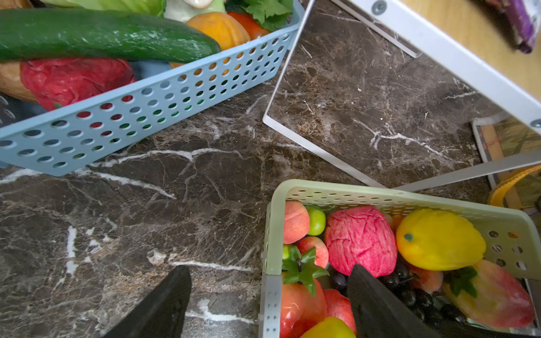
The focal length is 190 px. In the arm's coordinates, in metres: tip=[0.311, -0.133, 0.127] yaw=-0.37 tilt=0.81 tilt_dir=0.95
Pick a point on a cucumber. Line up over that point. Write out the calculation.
Cucumber: pixel (102, 35)
Where the gripper would land: (238, 256)
Gap right in the picture ≈ -0.113 m
Gap up in the picture ≈ 0.146 m
Picture right, in the arm's axes = (cos(yaw), sin(yaw)) = (cos(-0.37), sin(-0.37)) = (0.932, -0.362)
Picture up, in the arm's axes = (-sin(yaw), cos(yaw)) = (0.362, 0.932)
Move = gap right × picture right + gap up × picture up = -0.113 × (0.932, -0.362) + 0.146 × (0.362, 0.932) = (-0.052, 0.177) m
Goal = tip + move = (0.311, -0.133) + (-0.052, 0.177) = (0.259, 0.044) m
Length of the move = √((-0.052)² + 0.177²) = 0.184 m
Lined up before moving (within 0.02 m)? 0.184 ≥ 0.02, so no
